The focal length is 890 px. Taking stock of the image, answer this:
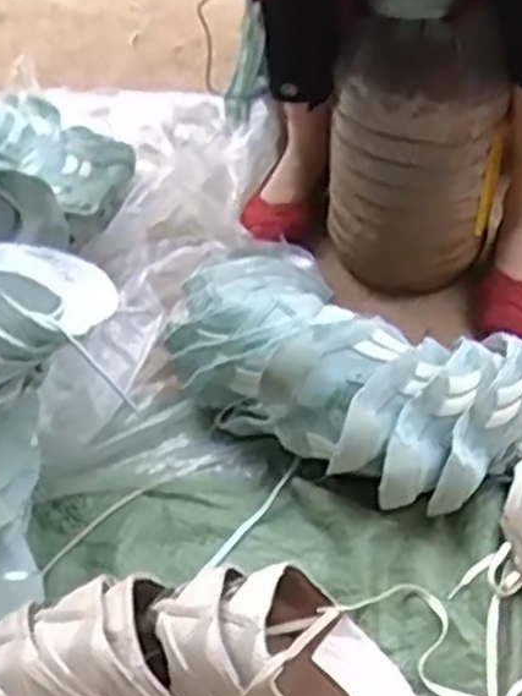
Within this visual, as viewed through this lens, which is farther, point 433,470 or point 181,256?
point 181,256

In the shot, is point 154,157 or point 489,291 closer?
point 489,291

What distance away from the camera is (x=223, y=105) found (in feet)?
4.78

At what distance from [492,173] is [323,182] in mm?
224

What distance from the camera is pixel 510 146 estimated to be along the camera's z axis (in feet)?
3.43

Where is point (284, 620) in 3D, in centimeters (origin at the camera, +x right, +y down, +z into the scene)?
(2.0, 24.1, 76.5)

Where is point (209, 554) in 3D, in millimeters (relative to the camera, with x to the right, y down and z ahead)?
(-50, 201, 851)

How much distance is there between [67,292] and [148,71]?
2.685 feet

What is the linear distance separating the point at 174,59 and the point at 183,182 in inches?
20.62

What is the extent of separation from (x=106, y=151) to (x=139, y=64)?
45.1 cm

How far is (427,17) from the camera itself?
37.93 inches

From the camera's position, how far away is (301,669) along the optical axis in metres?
0.72

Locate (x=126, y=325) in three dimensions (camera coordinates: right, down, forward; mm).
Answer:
(-157, -24, 1067)

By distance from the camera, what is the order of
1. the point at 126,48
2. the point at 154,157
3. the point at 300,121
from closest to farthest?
the point at 300,121
the point at 154,157
the point at 126,48

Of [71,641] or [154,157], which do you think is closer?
[71,641]

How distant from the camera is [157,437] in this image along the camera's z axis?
0.96 meters

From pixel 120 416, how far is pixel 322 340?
0.26 m

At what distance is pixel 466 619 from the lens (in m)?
0.76

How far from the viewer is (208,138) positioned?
1.39m

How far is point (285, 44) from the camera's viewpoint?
1.03 m

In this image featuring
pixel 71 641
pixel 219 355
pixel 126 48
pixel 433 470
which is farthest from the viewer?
pixel 126 48

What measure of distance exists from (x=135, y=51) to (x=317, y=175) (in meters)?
0.64

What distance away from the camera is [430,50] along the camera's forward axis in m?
0.97
